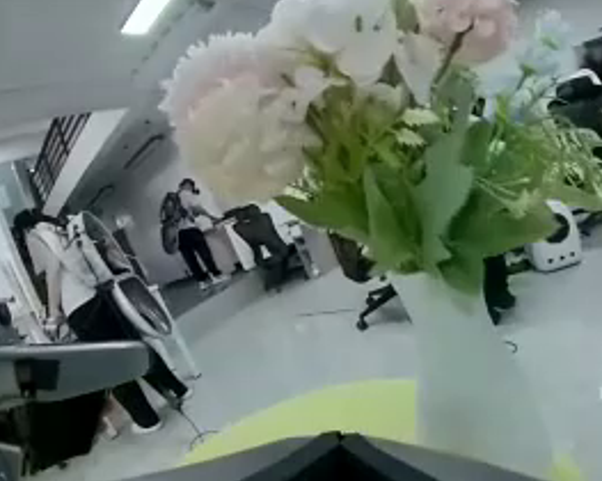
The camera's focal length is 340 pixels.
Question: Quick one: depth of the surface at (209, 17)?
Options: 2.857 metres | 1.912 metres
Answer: 2.857 metres

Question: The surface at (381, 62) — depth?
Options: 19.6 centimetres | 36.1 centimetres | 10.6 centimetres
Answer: 10.6 centimetres

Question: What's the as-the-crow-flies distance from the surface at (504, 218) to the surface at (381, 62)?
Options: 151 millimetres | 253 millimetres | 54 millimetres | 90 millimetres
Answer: 90 millimetres

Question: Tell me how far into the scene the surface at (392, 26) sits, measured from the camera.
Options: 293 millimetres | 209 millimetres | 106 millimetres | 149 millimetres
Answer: 106 millimetres

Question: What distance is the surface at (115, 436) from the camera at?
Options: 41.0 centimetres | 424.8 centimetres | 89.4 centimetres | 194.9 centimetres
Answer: 194.9 centimetres

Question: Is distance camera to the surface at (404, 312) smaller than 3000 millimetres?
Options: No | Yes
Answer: Yes

